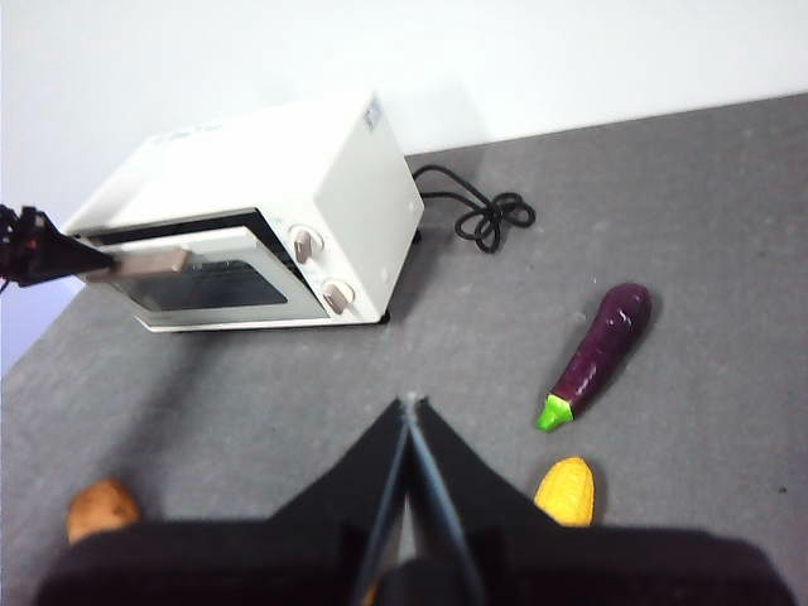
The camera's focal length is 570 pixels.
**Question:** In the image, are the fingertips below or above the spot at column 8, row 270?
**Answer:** below

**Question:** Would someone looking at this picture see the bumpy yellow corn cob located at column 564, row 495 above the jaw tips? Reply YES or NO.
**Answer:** NO

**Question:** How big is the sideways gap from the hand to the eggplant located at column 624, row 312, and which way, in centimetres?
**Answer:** right by 18.8

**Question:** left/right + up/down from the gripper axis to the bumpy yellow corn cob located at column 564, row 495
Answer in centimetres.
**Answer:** right by 11.0, down by 20.9

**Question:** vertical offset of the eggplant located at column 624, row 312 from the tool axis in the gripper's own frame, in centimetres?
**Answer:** down by 12.0

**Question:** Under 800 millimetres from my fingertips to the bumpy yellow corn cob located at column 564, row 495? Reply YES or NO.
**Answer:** YES

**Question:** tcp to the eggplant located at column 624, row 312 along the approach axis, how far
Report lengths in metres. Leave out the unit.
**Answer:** 0.354

